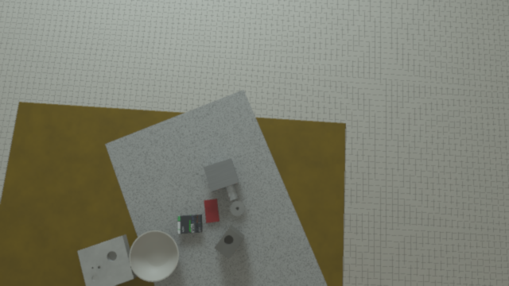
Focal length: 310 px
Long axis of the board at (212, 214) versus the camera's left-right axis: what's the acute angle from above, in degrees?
83 degrees
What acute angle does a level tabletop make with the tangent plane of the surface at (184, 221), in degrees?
0 degrees
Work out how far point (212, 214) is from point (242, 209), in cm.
8.3 cm
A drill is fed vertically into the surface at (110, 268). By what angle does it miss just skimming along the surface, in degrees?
90 degrees
